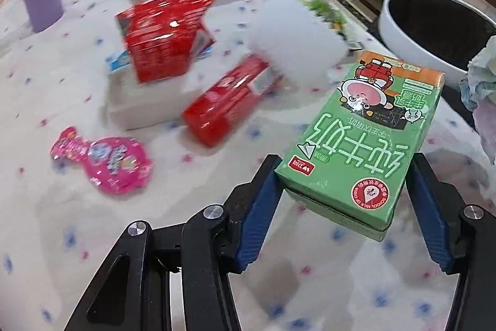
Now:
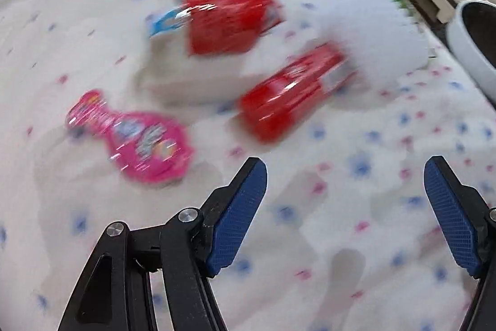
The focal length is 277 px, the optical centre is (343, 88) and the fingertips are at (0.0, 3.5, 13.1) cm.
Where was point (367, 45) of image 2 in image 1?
[285, 49]
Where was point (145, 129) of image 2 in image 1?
[112, 151]
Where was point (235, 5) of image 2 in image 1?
[164, 35]
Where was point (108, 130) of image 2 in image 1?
[84, 157]
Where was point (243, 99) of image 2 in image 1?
[185, 114]
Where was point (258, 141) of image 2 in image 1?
[204, 147]
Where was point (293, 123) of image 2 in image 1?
[231, 127]
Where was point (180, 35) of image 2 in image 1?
[130, 68]
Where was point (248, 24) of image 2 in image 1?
[177, 50]
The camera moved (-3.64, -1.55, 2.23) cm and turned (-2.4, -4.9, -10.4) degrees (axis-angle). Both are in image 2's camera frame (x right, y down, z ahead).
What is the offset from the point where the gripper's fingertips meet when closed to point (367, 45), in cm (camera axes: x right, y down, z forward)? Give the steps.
Match in image 1: (285, 49)
Lens distortion: small
Without the rotation = (285, 49) rotated by (2.4, 4.9, 10.4) degrees = (318, 30)
Disparity in x = 318 − 367 = -49 px
Pixels from centre = 318 − 343 = -25 px
Depth = (focal length × move right − pixels from centre × move ahead) ÷ disparity = (277 × (-3.64) − (-25) × 2.23) ÷ (-49) = (-1008.28 − (-55.75)) ÷ (-49) = -952.53 ÷ (-49) = 19.4 cm
Right of the camera = (x − centre x) × depth ÷ focal length = (367 − 343) × 19.4 ÷ 277 = 1.7 cm
Down from the camera = (y − centre y) × depth ÷ focal length = (45 − 88) × 19.4 ÷ 277 = -3.0 cm
From the fingertips = (right, down, depth) − fingertips = (1.7, -3.0, 19.4) − (0.0, 3.5, 13.1) = (1.7, -6.5, 6.3) cm
Between the fingers? no
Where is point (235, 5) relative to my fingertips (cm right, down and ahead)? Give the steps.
Match in image 1: (164, 35)
Lens distortion: too large to triangulate
Depth ≈ 13.1 cm
Right of the camera ≈ -5.6 cm
Down from the camera ≈ -4.3 cm
From the fingertips = (right, down, depth) − fingertips = (-5.6, -4.3, 13.1) − (0.0, 3.5, 13.1) = (-5.6, -7.8, 0.0) cm
Between the fingers? no
